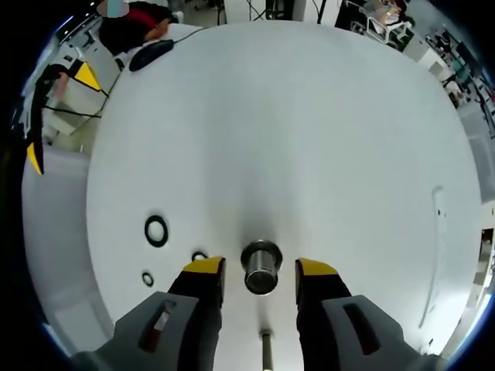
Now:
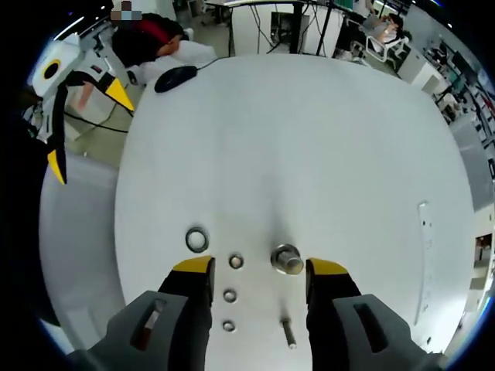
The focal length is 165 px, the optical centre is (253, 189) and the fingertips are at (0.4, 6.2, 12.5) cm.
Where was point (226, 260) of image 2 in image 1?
[190, 258]
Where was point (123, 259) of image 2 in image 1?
[97, 253]
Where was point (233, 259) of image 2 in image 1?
[197, 256]
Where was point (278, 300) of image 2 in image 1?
[257, 310]
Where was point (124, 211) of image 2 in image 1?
[94, 201]
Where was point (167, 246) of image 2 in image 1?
[135, 237]
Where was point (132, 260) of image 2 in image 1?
[106, 255]
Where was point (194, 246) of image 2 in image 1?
[153, 238]
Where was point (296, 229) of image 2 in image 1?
[285, 222]
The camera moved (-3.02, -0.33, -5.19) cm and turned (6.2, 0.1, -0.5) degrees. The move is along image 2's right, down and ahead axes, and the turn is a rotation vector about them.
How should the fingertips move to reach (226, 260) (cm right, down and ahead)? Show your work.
In image 1: (190, 258)
Lens distortion: too large to triangulate
Estimated depth ≈ 19.4 cm
Right of the camera ≈ -3.5 cm
Down from the camera ≈ 9.2 cm
From the fingertips = (right, down, depth) - fingertips = (-3.5, 9.2, 19.4) - (0.4, 6.2, 12.5) = (-3.9, 3.0, 6.9) cm
Between the fingers? no
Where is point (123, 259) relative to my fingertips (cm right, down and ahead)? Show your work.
In image 1: (97, 253)
Lens distortion: too large to triangulate
Estimated depth ≈ 19.3 cm
Right of the camera ≈ -22.0 cm
Down from the camera ≈ 11.9 cm
From the fingertips = (right, down, depth) - fingertips = (-22.0, 11.9, 19.3) - (0.4, 6.2, 12.5) = (-22.4, 5.7, 6.8) cm
Between the fingers? no
